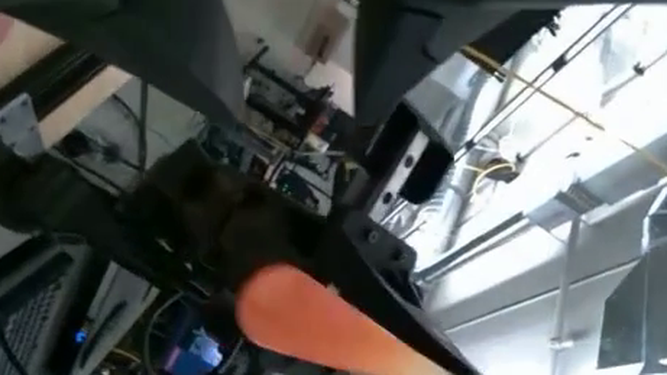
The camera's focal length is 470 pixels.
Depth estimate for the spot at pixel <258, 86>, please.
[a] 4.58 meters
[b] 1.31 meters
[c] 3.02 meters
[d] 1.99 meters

a

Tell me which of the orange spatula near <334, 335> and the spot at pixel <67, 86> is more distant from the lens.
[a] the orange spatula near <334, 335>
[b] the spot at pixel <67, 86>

b

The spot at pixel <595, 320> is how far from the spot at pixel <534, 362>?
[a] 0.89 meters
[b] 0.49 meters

b

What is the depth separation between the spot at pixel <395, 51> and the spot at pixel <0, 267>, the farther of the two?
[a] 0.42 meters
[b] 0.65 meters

b

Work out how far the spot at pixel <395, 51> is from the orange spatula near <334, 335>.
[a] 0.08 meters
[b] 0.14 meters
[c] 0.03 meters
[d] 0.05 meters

a

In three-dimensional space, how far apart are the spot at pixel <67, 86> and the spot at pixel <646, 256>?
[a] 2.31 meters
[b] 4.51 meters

a

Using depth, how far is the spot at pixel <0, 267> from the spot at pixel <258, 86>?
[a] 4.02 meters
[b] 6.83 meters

a

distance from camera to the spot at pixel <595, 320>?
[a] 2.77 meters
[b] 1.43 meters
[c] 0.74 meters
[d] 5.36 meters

a

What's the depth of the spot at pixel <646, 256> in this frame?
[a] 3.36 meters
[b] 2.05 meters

b

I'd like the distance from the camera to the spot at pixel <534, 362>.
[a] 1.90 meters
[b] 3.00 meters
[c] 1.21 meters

b

